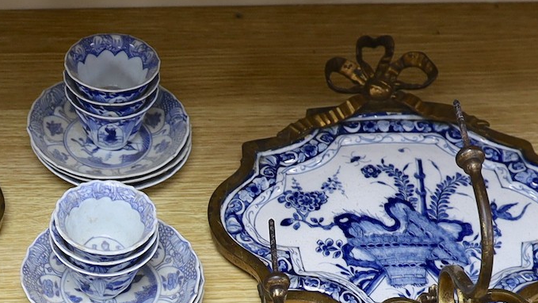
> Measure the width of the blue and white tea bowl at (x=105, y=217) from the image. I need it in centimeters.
7.6 centimeters
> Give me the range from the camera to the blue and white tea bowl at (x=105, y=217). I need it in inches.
46.2 inches
